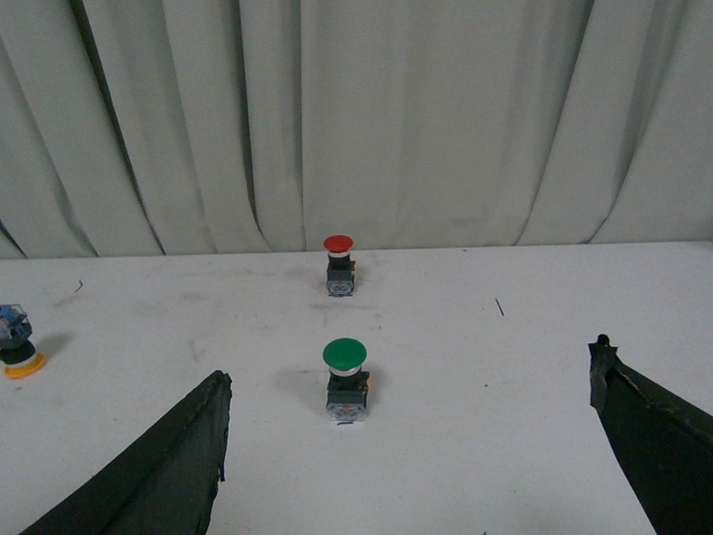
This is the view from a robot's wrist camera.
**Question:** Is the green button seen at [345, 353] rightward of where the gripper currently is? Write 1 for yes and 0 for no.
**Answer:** 0

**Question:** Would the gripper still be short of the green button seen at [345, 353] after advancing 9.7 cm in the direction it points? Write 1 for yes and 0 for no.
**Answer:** 1

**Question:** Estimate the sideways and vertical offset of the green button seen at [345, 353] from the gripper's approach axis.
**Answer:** left: 1.8 cm / down: 18.6 cm

